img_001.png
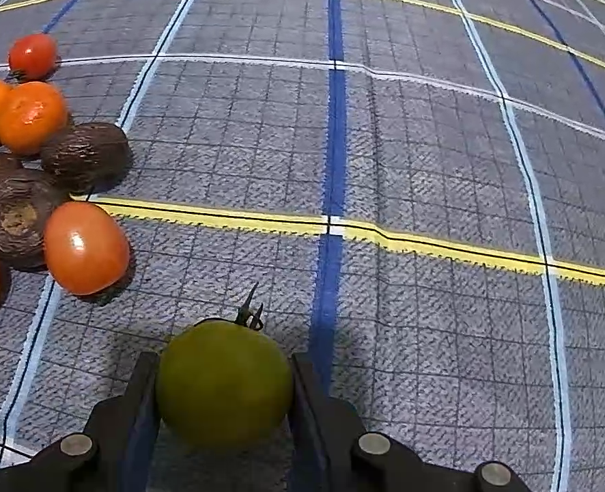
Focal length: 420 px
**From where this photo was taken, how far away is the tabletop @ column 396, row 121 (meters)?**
0.201 m

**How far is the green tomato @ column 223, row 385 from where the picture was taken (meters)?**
0.093 m

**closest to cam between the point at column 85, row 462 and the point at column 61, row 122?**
the point at column 85, row 462

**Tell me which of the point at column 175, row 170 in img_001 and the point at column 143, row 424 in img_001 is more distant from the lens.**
the point at column 175, row 170 in img_001

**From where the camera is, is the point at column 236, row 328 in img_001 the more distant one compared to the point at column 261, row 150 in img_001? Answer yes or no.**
no

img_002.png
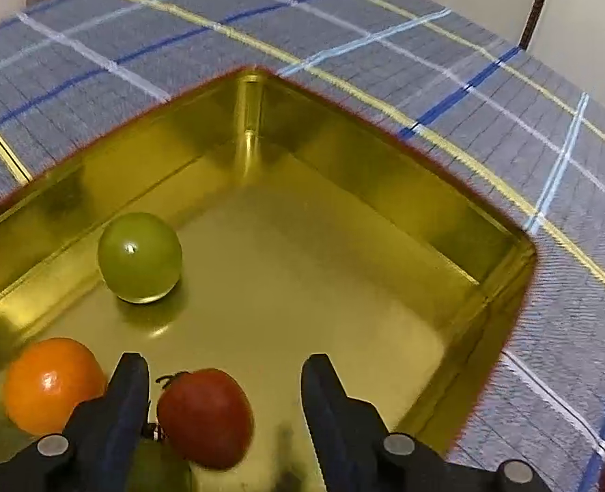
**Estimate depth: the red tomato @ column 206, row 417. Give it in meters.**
0.123 m

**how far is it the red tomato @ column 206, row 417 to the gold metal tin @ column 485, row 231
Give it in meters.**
0.143 m

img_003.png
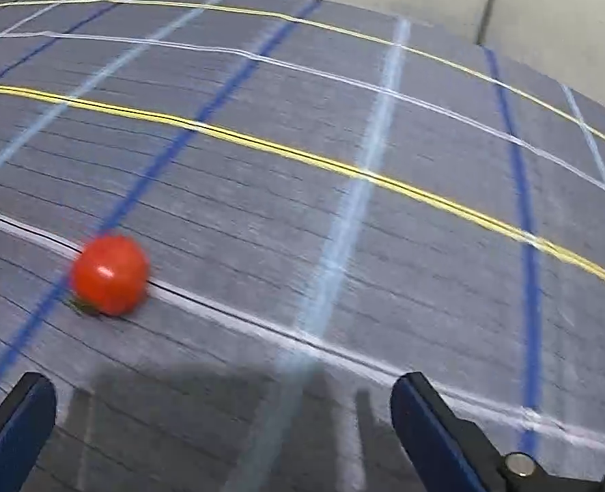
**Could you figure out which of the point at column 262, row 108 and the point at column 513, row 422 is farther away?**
the point at column 262, row 108

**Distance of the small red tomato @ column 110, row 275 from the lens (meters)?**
0.138 m

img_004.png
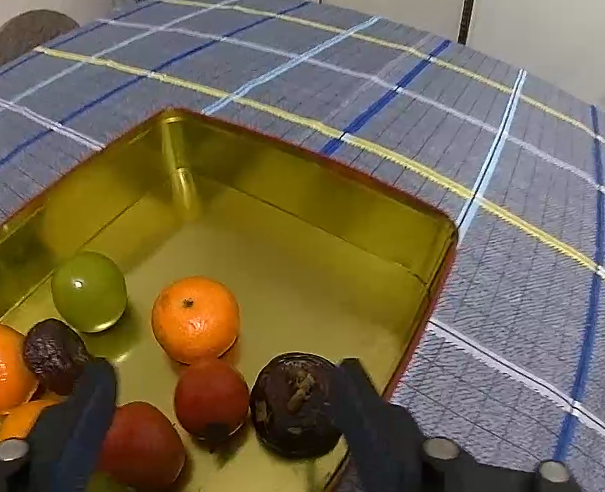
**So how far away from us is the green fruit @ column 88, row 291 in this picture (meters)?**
0.161 m

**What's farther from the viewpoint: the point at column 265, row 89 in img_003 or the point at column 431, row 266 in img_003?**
the point at column 265, row 89 in img_003

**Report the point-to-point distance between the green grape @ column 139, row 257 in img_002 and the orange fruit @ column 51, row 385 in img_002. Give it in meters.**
0.059 m

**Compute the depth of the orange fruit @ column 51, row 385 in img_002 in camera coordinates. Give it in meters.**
0.114 m

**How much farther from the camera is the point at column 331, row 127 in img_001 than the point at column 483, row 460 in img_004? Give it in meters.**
0.038 m

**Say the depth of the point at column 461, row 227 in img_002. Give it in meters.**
0.191 m

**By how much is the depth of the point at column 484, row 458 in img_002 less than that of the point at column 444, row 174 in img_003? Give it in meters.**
0.089 m

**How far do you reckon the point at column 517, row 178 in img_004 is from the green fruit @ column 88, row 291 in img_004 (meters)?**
0.295 m

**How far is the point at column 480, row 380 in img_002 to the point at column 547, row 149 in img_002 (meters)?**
0.261 m

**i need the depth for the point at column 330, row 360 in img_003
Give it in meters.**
0.157 m

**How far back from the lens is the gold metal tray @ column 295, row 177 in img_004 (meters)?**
0.217 m

